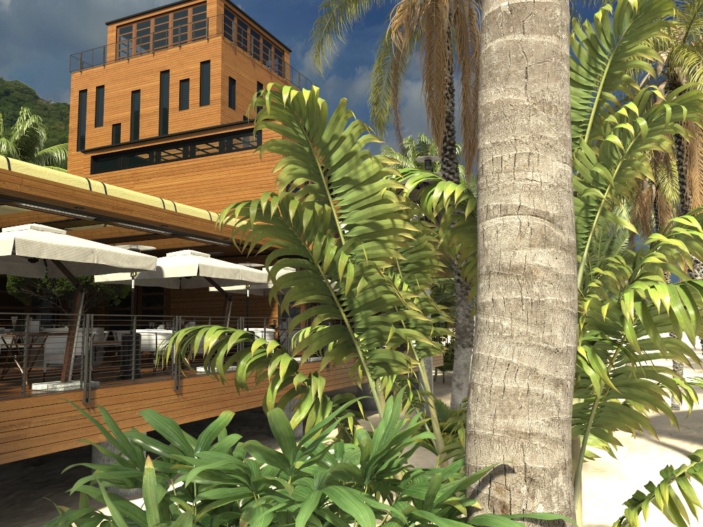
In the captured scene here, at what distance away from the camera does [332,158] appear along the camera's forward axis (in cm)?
372

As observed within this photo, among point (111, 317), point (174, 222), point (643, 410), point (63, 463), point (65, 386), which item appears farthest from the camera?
point (111, 317)

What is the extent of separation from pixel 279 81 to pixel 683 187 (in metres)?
26.7

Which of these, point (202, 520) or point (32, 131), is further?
point (32, 131)

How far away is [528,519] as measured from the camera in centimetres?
219

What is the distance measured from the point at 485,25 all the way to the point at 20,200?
9.62m

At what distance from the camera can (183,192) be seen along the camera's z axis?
63.8 feet

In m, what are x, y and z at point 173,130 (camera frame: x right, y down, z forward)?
(-8.91, -6.06, 30.43)

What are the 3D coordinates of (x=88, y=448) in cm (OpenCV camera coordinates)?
(-559, 419, 1296)

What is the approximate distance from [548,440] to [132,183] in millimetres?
20062

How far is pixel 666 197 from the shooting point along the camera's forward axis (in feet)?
58.0

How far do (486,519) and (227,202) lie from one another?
17.3 metres

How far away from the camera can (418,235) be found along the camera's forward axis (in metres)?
6.15

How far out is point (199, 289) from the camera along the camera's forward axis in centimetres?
1876

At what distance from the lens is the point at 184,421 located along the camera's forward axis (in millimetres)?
9682

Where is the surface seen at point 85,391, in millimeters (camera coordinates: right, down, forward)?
(-3457, 1815, 7909)

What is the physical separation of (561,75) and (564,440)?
57.2 inches

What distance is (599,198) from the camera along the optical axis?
4.25m

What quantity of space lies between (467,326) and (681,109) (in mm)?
8429

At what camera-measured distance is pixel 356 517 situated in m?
1.83

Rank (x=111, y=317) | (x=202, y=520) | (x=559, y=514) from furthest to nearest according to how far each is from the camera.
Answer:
(x=111, y=317) → (x=202, y=520) → (x=559, y=514)

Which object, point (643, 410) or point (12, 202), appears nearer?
point (643, 410)

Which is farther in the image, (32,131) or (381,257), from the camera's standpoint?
(32,131)
